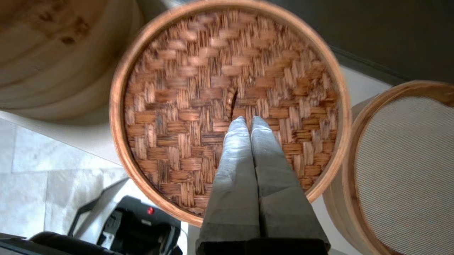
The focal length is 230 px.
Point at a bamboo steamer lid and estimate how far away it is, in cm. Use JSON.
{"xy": [227, 60], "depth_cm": 26.8}
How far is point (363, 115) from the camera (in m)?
0.298
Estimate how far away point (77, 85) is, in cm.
29.1
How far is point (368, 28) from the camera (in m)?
0.402
